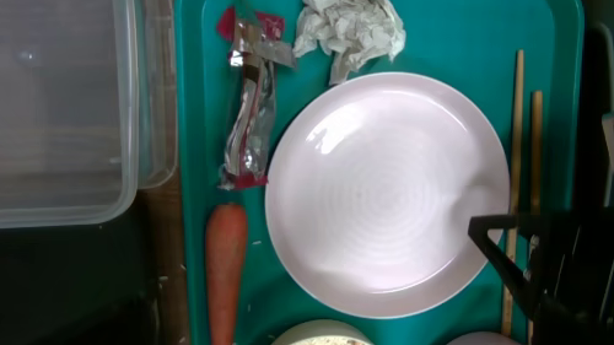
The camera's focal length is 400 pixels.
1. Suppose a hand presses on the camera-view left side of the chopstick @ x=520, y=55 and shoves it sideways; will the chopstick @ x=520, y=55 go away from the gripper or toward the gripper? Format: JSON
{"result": "away from the gripper"}
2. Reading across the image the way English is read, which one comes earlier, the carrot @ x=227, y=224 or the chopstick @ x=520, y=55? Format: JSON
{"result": "the carrot"}
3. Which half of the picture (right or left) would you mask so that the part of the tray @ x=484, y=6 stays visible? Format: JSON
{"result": "left"}
